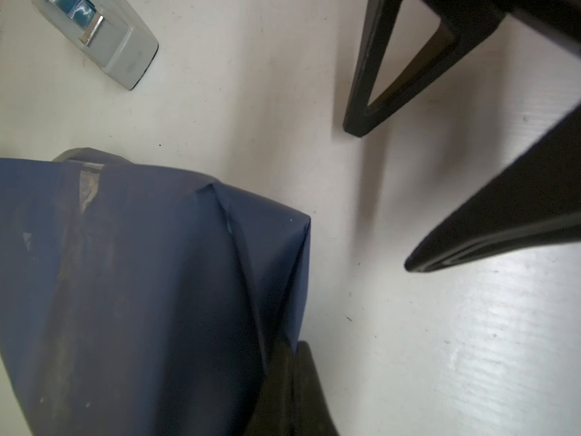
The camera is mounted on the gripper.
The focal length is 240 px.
- Report the depth value at pixel [532, 344]. No need to be exact.
- 12 centimetres
- quick check: pixel [488, 137] or pixel [51, 194] closer to cam?
- pixel [488, 137]
- From the camera's point of view, which is nearer: pixel [415, 176] or pixel [80, 37]?
- pixel [415, 176]
